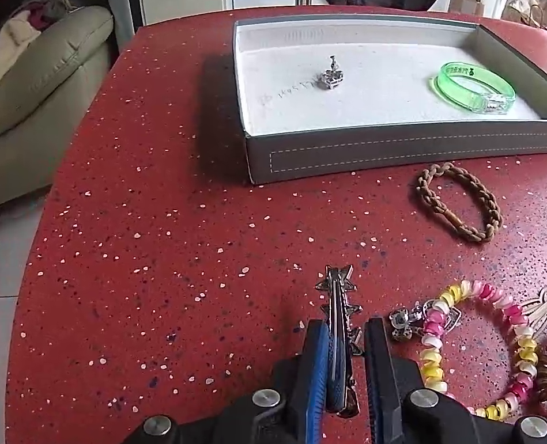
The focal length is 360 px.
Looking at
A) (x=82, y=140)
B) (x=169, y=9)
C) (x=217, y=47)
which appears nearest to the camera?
(x=82, y=140)

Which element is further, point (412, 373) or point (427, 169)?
point (427, 169)

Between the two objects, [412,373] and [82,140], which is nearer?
[412,373]

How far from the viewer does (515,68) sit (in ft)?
0.95

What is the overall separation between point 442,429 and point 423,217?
14.7 cm

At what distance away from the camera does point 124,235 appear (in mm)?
199

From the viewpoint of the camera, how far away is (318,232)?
0.19 m

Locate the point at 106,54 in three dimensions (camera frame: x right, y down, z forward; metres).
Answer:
(-0.552, -0.520, 0.954)

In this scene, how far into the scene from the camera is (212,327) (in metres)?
0.16

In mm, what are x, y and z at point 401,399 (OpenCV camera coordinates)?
(28, 42, 72)

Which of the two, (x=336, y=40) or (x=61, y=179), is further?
(x=336, y=40)

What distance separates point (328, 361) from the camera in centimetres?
10.0

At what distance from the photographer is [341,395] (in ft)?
0.32

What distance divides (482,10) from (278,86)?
1.47 meters

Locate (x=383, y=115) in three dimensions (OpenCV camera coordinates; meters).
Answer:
(0.079, -0.080, 0.246)

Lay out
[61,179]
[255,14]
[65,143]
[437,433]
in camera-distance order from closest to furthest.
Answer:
[437,433] < [61,179] < [255,14] < [65,143]

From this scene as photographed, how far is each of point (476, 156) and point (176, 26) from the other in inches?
16.60

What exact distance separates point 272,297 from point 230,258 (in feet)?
0.11

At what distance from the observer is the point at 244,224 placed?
195mm

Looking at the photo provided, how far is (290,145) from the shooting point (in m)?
0.19

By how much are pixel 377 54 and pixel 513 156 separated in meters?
0.17

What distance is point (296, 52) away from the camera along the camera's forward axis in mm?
328

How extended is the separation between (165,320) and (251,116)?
0.16m
